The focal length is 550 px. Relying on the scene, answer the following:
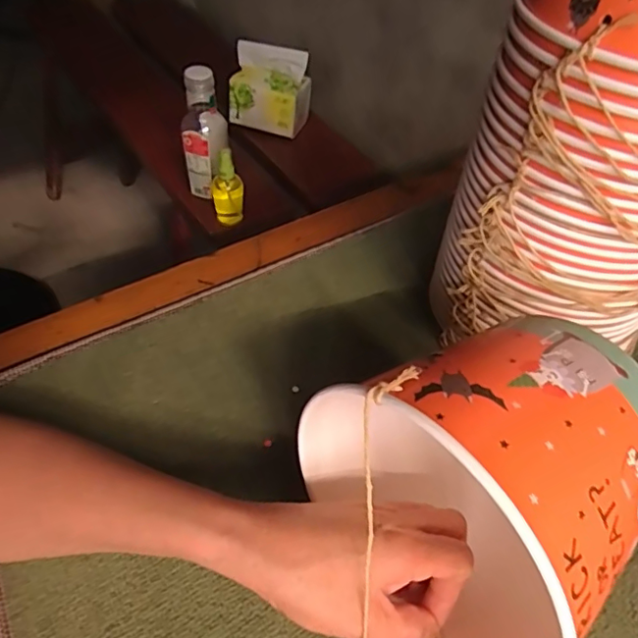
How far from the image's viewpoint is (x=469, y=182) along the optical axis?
378mm

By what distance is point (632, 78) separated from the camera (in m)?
0.26

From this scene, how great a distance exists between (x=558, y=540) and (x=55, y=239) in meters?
1.50

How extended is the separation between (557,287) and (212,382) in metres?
0.25

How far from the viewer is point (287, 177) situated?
1058 mm

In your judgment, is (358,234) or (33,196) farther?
(33,196)

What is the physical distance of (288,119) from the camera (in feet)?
3.24

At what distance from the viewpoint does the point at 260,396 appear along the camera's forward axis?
0.41 meters

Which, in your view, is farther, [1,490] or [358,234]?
[358,234]

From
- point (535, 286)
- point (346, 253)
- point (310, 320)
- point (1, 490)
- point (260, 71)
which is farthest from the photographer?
point (260, 71)

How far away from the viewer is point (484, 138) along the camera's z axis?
351 millimetres

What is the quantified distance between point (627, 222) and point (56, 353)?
40.6 cm

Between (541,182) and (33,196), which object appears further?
(33,196)

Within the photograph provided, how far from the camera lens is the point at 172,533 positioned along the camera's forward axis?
10.81 inches

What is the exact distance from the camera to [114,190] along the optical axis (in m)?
1.64

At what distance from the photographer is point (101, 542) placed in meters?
0.29

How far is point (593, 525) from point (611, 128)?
192 mm

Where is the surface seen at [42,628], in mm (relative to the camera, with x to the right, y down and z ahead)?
(-152, 171, 302)

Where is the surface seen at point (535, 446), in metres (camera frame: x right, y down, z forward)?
(0.089, 0.052, 0.224)

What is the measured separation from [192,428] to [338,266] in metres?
0.20

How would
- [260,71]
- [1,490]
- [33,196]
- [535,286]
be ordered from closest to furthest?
[1,490]
[535,286]
[260,71]
[33,196]

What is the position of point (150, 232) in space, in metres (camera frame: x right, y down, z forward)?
(-0.471, -0.243, 1.531)

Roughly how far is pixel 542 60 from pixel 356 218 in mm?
279
